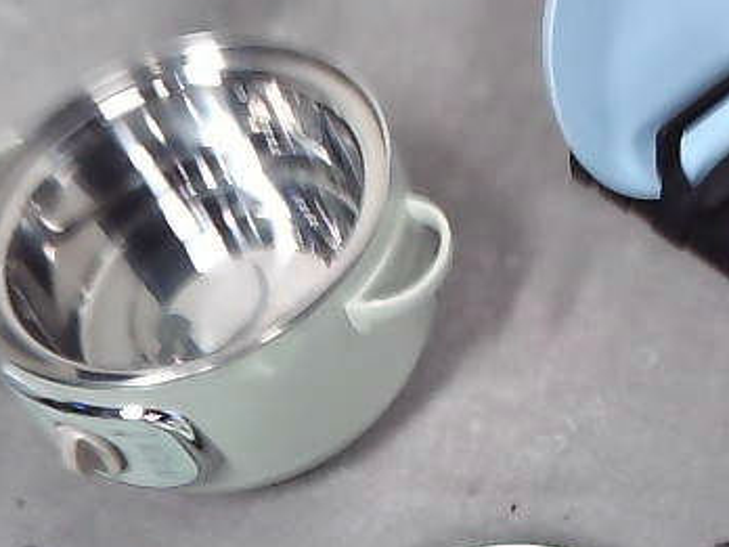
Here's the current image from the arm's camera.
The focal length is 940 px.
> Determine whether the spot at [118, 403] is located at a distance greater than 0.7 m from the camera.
Nope
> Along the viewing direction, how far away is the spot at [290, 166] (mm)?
Along the camera's viewing axis, the spot at [290, 166] is 591 mm out.
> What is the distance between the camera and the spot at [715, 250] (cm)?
The estimated depth of the spot at [715, 250] from the camera is 55.2 cm.
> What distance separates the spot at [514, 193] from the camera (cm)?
From where the picture was taken, the spot at [514, 193] is about 63.2 cm away.
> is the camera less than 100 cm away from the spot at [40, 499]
Yep
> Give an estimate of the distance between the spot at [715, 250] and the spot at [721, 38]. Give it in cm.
The direct distance between the spot at [715, 250] and the spot at [721, 38] works out to 12.7 cm.
